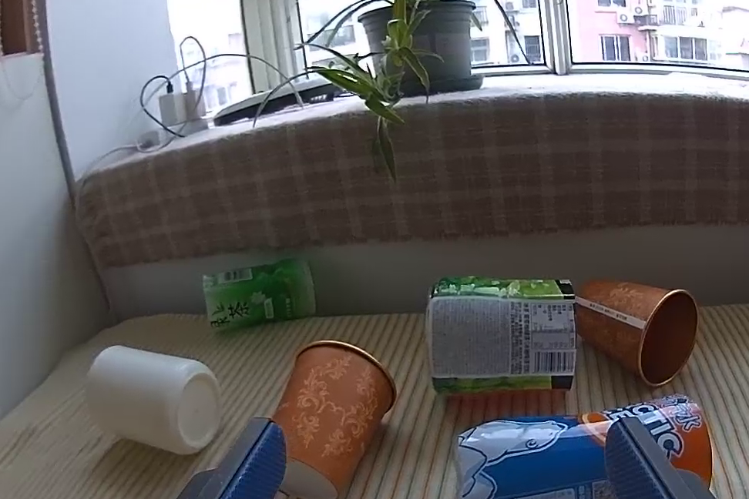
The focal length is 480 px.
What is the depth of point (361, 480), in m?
0.276
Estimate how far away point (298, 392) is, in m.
0.266
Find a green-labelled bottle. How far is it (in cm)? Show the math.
Location: (503, 336)
Edge pixels: (426, 336), (575, 330)
Size in the image = √((575 - 426)² + (336 - 330)²) = 149 px
Physical size ≈ 9.5 cm
Depth = focal length · physical size / size in the image = 480 · 9.5 / 149 = 30.6 cm
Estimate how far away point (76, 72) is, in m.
0.460
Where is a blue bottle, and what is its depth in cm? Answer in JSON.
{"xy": [555, 477], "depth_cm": 19.7}
